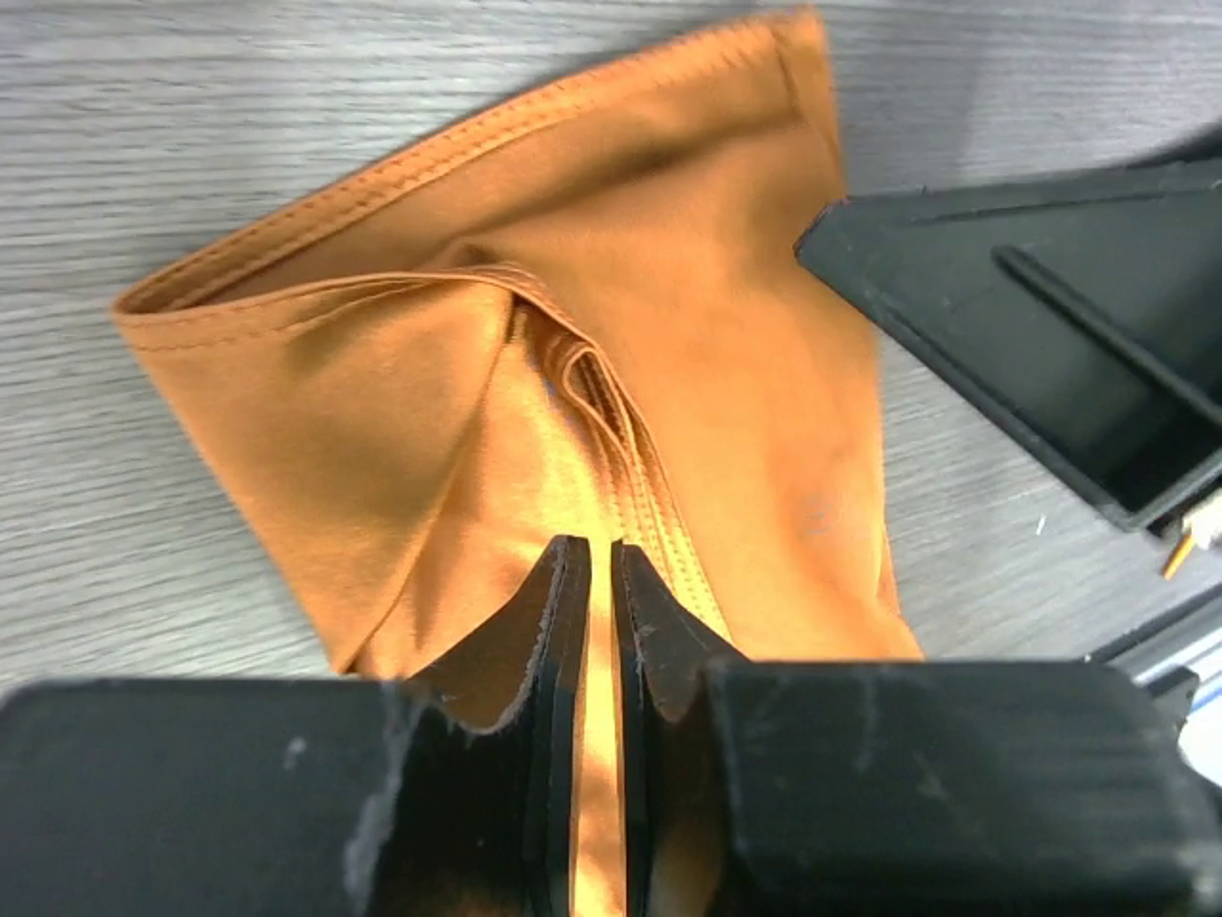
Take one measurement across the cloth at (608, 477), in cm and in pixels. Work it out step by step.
True span: about 16.5 cm
Edges: (318, 629), (872, 341)
Apparent span = sqrt((872 - 318)^2 + (629 - 341)^2) = 624 px
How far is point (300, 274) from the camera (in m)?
0.144
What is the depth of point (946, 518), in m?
0.284
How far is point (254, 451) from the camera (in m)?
0.147
